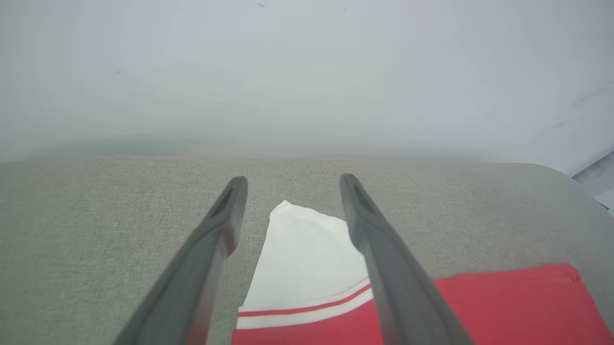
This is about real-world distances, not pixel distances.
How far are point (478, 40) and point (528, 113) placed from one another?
11.59 inches

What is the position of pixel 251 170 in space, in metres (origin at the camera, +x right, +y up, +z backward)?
(-0.077, -0.008, -0.336)

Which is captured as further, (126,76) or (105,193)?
(126,76)

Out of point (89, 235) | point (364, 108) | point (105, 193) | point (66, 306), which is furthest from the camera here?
point (364, 108)

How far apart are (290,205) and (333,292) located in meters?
0.110

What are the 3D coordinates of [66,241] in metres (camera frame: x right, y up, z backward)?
(-0.234, -0.075, -0.219)

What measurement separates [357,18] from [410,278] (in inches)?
15.08

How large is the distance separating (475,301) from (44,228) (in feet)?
1.517

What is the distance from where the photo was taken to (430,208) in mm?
343

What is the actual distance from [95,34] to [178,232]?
12.41 inches

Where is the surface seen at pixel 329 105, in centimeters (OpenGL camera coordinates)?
(4.6, 11.5, -45.5)

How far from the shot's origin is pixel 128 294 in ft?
0.652

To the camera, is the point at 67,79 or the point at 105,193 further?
the point at 67,79

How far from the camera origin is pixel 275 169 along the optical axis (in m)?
0.345

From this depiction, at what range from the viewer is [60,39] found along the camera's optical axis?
0.317m

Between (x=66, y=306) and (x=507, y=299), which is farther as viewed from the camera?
(x=507, y=299)

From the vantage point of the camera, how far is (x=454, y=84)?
45.4 cm

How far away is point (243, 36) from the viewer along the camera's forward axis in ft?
1.144

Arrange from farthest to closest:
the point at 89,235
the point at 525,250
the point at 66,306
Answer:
1. the point at 525,250
2. the point at 89,235
3. the point at 66,306

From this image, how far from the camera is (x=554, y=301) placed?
273 millimetres

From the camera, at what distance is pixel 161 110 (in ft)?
1.386

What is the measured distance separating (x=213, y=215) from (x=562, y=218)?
585 mm

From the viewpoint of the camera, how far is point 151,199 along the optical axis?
0.889 feet
